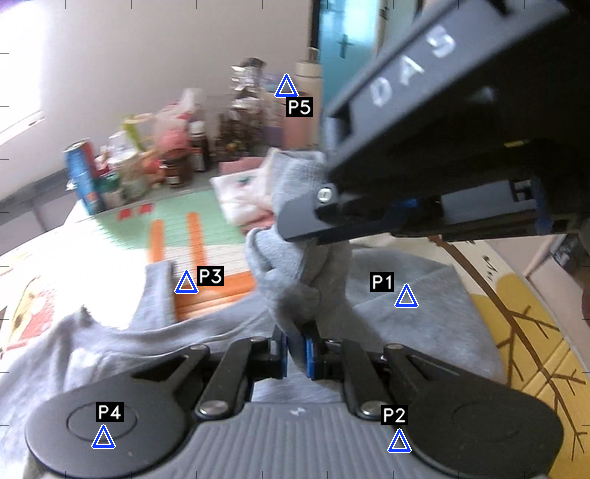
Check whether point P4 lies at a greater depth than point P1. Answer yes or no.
no

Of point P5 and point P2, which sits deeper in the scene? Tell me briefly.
Farther: point P5

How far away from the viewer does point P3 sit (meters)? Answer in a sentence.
Point P3 sits about 0.376 meters away.

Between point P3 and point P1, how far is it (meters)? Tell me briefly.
Around 0.297 meters, point to point.

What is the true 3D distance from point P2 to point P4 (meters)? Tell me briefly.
Just about 0.065 meters.

